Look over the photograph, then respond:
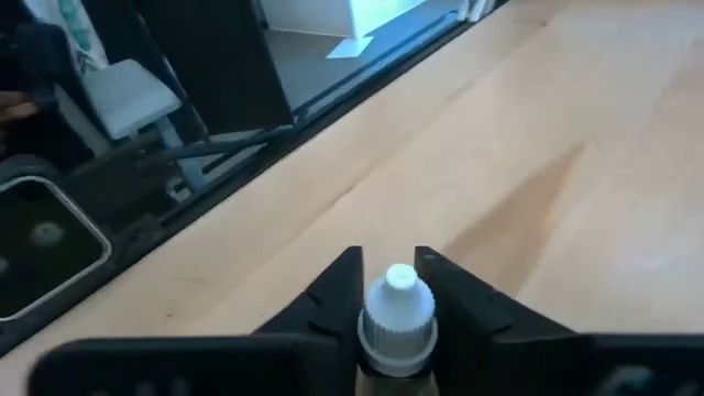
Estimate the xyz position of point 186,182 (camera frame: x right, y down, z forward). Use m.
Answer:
(-0.084, -0.009, 0.175)

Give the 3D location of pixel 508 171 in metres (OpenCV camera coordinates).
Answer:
(0.066, -0.013, 0.156)

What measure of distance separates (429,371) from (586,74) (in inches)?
7.75

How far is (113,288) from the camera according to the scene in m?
0.149

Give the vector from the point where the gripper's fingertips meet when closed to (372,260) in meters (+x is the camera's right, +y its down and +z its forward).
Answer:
(-0.005, 0.004, 0.026)

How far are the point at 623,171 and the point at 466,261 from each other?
3.08 inches

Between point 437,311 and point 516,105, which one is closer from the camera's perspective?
point 437,311

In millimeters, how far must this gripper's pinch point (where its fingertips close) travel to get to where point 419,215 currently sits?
43

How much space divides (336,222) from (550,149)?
0.336ft

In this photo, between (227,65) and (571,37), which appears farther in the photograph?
(227,65)

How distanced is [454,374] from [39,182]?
146mm

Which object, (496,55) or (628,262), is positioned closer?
(628,262)

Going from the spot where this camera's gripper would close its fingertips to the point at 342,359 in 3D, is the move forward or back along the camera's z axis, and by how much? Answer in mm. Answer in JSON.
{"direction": "back", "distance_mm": 41}

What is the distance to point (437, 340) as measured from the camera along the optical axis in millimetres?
84

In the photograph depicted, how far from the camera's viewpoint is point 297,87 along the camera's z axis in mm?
2306

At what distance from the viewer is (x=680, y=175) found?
0.136 meters

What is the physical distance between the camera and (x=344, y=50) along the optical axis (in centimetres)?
264.9

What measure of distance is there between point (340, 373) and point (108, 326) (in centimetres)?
11.6

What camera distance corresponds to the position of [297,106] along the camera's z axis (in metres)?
2.098

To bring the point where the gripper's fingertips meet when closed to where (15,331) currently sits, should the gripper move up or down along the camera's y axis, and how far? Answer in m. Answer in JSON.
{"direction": "down", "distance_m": 0.031}

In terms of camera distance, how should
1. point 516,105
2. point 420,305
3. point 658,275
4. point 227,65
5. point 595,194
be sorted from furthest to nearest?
point 227,65 → point 516,105 → point 595,194 → point 658,275 → point 420,305

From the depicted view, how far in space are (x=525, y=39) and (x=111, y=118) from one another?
477 millimetres

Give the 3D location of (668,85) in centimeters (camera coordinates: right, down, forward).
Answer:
(15.7, -5.8, 18.0)

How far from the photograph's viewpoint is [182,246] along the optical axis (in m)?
0.161

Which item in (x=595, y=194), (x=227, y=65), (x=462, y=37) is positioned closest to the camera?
(x=595, y=194)

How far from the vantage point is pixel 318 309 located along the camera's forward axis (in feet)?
0.220

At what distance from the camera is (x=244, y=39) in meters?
1.586
